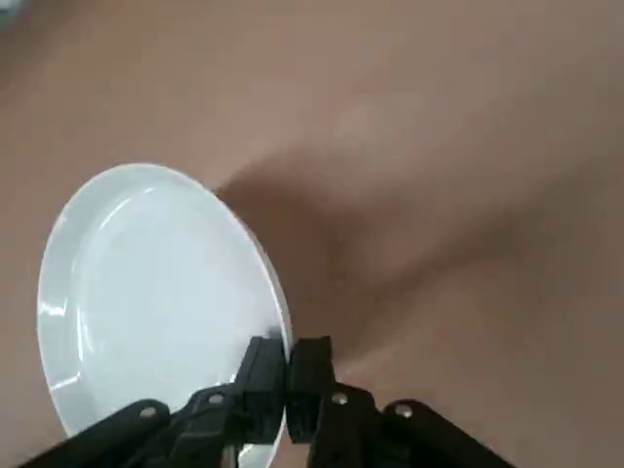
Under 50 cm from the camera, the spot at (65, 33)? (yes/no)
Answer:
Yes
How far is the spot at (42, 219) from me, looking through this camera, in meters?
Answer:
Approx. 0.350 m
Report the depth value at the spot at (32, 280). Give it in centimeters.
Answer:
Approx. 36.7 cm
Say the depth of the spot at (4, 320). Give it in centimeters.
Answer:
Approx. 39.5 cm
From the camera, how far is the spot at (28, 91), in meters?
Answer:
Approx. 0.330 m
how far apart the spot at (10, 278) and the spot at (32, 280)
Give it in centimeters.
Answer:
Approx. 3.6 cm
